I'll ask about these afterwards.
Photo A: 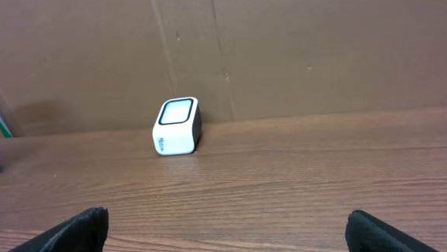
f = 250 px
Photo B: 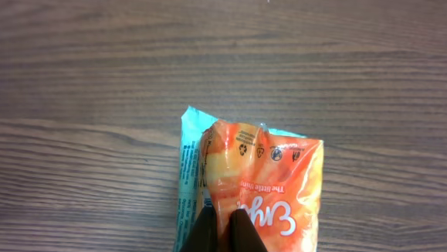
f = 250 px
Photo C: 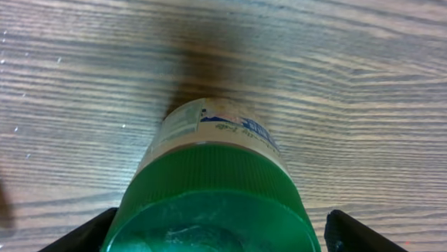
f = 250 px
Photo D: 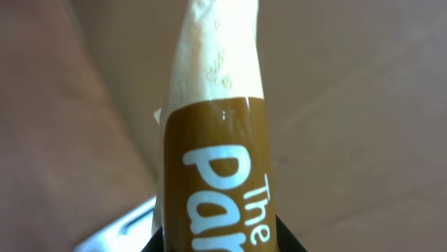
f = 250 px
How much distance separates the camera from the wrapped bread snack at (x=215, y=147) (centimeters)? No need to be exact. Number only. 6
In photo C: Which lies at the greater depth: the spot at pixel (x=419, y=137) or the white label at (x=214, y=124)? spot at pixel (x=419, y=137)
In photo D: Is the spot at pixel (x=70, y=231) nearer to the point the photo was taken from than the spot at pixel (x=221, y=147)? No.
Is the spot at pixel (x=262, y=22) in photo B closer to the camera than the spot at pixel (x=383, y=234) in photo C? No.
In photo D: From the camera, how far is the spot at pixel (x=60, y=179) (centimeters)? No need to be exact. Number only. 34
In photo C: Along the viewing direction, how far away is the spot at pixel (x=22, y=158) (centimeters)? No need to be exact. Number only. 15
